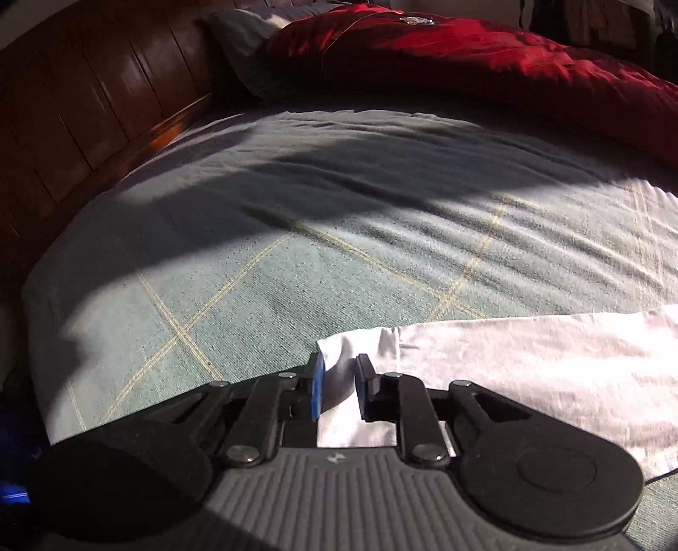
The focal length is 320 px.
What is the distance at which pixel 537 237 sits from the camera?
0.769 ft

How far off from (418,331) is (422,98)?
49.1 centimetres

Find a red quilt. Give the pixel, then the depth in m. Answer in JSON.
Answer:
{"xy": [487, 55], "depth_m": 0.400}

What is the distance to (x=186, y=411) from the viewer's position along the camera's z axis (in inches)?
3.00

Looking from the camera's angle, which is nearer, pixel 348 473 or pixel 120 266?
pixel 348 473

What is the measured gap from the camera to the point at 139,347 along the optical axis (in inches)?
9.41

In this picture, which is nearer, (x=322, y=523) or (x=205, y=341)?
(x=322, y=523)

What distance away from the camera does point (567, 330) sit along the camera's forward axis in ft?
0.572

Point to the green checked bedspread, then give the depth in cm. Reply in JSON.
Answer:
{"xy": [254, 276], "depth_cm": 26.6}

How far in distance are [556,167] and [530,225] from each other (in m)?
0.143

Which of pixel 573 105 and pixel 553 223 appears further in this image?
pixel 573 105

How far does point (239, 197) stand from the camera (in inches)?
14.29

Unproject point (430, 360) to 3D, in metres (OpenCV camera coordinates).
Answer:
(0.059, 0.047, 0.187)

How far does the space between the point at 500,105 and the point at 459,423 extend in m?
0.545

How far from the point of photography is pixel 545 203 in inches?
10.27

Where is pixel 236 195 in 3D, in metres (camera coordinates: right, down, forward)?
(-0.124, -0.112, 0.371)

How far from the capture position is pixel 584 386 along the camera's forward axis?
0.147 metres

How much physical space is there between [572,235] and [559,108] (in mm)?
303

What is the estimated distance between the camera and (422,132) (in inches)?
15.68

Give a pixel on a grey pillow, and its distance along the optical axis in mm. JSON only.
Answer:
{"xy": [242, 43], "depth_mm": 665}

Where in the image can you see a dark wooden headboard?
[85,93]
